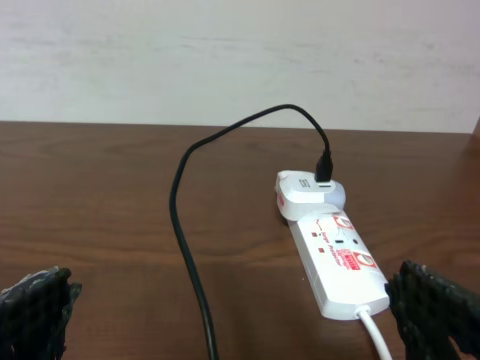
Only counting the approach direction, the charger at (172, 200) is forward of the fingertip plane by 28.5 cm.
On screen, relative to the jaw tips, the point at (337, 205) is higher.
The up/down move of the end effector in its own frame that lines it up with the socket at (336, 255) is 11.8 cm down.
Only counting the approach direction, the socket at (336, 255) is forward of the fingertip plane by 17.2 cm.
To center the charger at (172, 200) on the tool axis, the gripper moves 6.5 cm to the left and 12.2 cm down.
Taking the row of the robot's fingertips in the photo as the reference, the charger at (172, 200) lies above it.
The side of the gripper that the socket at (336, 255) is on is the right.
